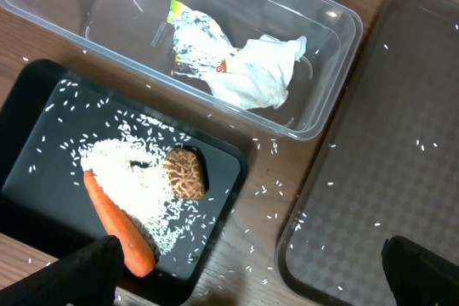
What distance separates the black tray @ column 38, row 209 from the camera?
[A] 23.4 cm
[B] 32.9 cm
B
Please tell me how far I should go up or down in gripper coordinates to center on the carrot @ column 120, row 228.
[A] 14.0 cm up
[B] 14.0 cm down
B
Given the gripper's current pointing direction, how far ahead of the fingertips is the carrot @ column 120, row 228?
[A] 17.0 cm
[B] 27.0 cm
A
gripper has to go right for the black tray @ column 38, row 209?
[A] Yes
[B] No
B
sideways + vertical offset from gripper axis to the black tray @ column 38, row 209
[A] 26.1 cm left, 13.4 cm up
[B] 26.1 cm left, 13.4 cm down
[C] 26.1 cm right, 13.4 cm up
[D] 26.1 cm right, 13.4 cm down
B
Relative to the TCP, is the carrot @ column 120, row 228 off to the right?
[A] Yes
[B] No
B
